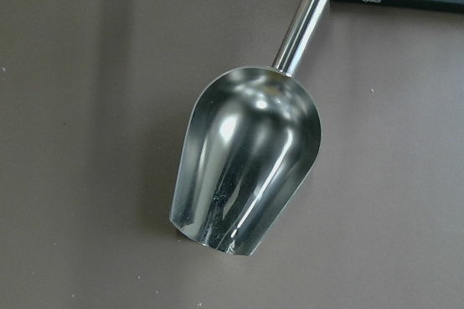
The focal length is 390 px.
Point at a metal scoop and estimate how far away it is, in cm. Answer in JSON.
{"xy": [252, 141], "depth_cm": 29.2}
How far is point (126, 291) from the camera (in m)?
0.314
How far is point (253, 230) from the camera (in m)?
0.306
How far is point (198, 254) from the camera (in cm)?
31.8
